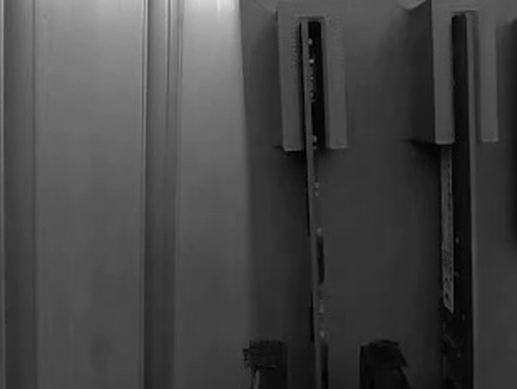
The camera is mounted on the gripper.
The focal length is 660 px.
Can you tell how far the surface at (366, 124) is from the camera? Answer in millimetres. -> approximately 176 millimeters
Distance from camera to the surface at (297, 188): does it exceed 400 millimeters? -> nope
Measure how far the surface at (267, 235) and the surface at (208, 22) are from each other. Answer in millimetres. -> approximately 61 millimeters
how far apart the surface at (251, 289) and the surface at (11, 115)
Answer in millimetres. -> approximately 83 millimeters
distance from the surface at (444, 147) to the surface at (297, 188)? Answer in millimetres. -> approximately 41 millimeters
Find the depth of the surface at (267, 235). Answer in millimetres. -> approximately 183 millimeters
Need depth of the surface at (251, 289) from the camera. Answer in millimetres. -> approximately 187 millimeters
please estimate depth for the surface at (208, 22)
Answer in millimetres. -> approximately 180 millimeters
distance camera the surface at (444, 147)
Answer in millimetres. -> approximately 167 millimeters
